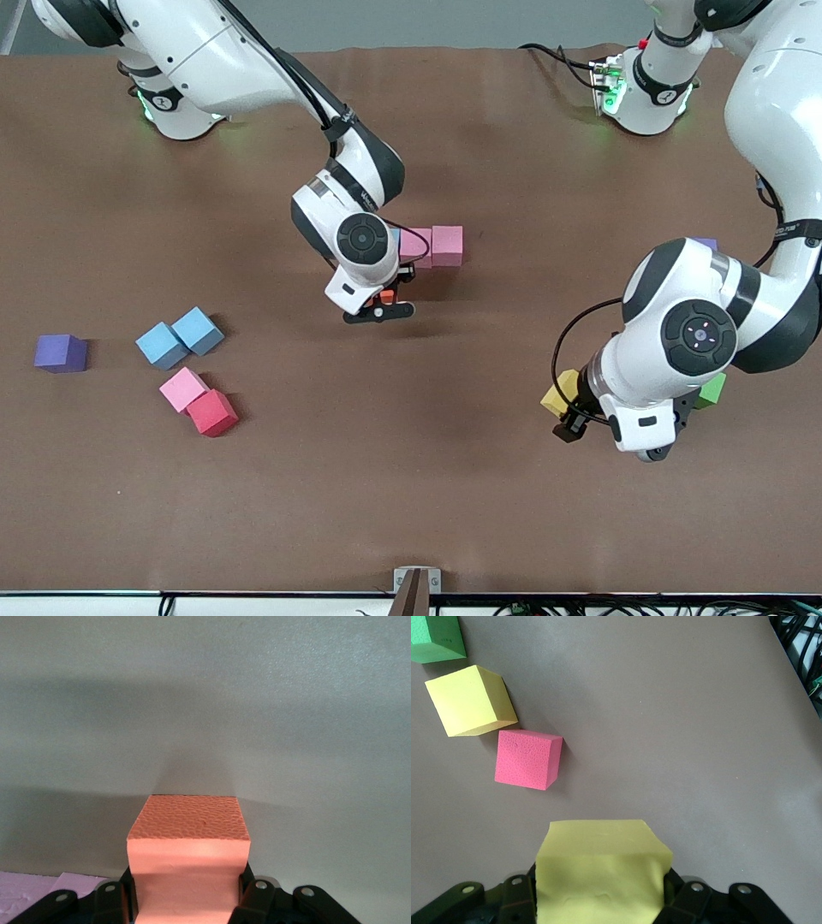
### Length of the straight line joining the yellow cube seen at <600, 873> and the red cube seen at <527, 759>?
Approximately 20.4 cm.

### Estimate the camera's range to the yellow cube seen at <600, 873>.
Roughly 11.3 cm from the viewpoint.

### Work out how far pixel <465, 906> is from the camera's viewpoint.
I'd estimate 9.8 cm.

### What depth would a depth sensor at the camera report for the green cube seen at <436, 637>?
It's 26.6 cm away.

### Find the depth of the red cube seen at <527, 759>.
28.3 cm, roughly.

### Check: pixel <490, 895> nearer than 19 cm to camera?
yes

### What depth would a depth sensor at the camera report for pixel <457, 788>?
It's roughly 34.9 cm from the lens.

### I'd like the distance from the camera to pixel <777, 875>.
39.0 cm from the camera.

